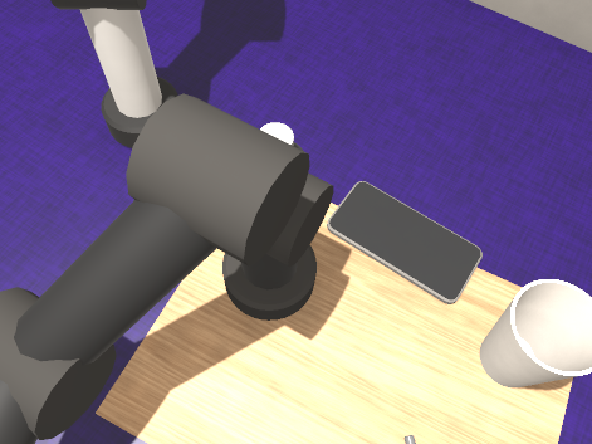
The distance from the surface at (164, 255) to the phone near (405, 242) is 12 inches.
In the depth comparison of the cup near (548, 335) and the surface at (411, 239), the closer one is the cup near (548, 335).
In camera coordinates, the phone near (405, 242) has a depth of 20 inches.
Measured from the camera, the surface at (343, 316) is 19 inches away.
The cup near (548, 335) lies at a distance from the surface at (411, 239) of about 6 inches.
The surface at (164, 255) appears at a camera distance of 11 inches.
